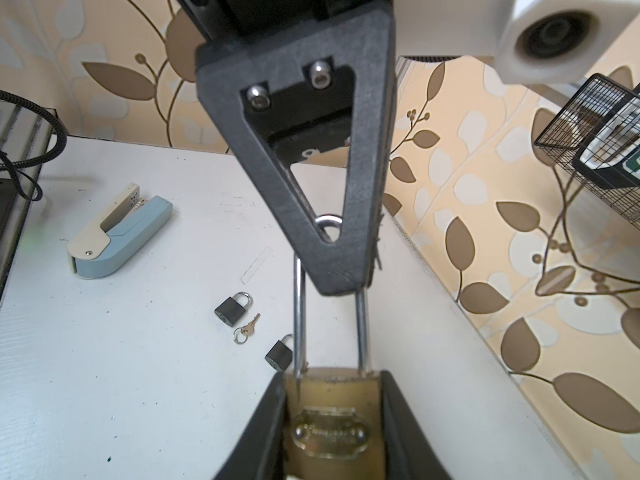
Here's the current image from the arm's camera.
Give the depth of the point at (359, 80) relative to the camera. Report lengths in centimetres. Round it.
8cm from the camera.

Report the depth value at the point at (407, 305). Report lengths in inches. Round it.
About 21in from the camera.

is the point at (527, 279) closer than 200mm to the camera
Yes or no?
No.

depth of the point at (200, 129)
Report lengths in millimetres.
It's about 663mm away.

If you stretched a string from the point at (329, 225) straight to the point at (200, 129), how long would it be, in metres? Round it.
Looks like 0.69m.

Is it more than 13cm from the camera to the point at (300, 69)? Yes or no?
No.

